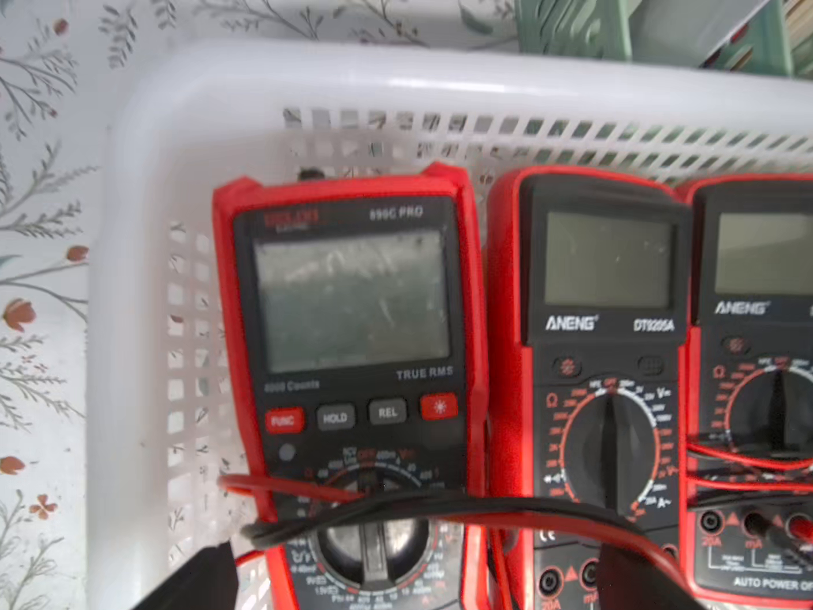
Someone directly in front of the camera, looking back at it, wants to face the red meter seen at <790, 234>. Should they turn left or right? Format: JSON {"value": "left"}
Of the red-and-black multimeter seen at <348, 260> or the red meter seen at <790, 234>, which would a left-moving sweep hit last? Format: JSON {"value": "the red-and-black multimeter"}
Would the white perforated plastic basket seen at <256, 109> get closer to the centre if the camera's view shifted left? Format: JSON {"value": "yes"}
